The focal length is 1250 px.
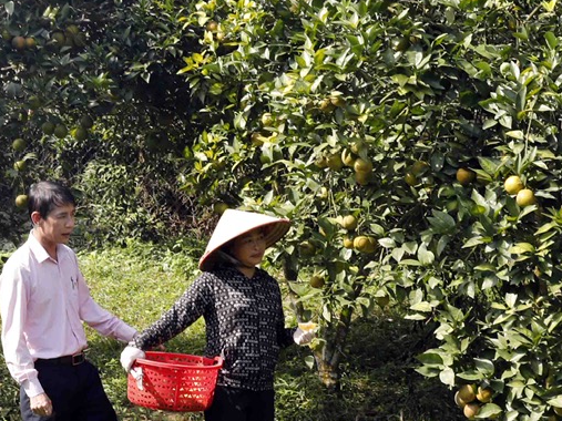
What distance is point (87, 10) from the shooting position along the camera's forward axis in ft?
26.0

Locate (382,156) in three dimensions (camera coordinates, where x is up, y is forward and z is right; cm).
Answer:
(25, 583, 48)

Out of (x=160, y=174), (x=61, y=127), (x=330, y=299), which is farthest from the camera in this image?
(x=160, y=174)

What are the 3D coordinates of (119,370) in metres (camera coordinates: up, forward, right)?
(-1.03, 8.36, -1.03)

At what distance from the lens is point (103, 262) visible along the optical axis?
11.9 meters

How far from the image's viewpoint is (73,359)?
531 centimetres

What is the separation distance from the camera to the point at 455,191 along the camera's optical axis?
219 inches

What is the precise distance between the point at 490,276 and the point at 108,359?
3866mm

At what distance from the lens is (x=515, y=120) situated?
17.7 ft

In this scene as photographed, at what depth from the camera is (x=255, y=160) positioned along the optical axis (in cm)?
717

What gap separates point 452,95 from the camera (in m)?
5.89

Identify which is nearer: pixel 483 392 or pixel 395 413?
pixel 483 392

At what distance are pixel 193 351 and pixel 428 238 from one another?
325cm

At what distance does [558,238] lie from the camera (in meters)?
5.34

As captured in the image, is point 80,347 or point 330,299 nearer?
point 80,347

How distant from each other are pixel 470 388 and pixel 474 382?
0.48 meters

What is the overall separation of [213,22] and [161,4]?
0.64 metres

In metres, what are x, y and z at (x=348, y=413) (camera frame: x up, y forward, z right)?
(-1.19, 7.38, 0.40)

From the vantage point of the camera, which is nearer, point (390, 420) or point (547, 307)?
point (547, 307)

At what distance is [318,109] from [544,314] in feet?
4.70

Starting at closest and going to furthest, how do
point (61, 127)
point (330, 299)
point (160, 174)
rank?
1. point (330, 299)
2. point (61, 127)
3. point (160, 174)

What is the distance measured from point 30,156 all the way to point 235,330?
259 cm

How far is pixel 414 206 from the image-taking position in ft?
20.0
